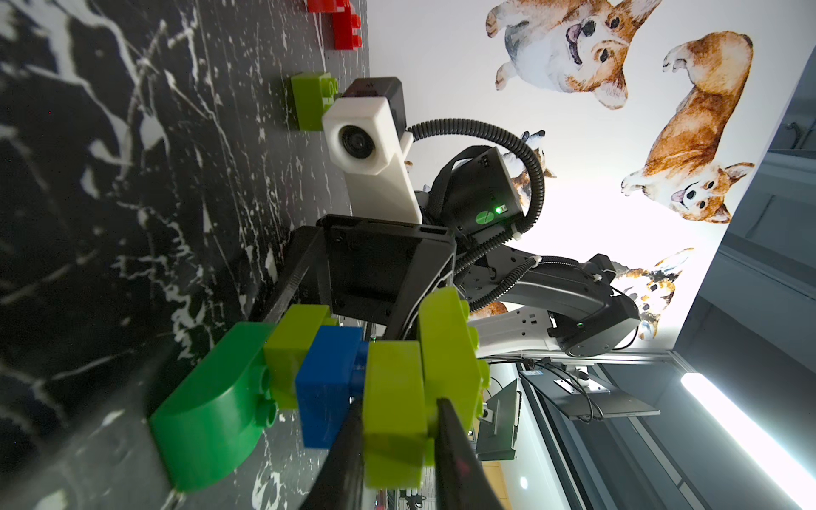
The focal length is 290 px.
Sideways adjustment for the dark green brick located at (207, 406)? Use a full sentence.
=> The sideways correction needed to align the end effector with the dark green brick located at (207, 406) is 6.0 cm left.
